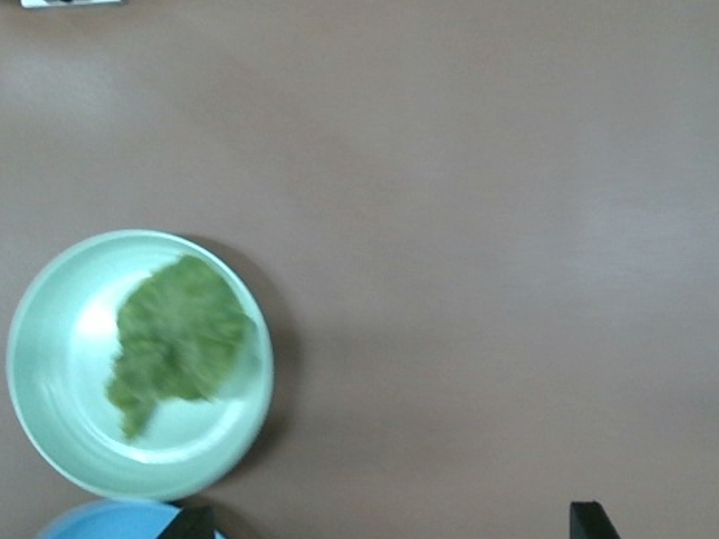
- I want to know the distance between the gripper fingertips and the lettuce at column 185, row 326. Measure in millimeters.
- Approximately 322 millimeters
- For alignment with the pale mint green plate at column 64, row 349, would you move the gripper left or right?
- Left
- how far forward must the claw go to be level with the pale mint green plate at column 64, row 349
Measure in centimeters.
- Approximately 29.5 centimeters
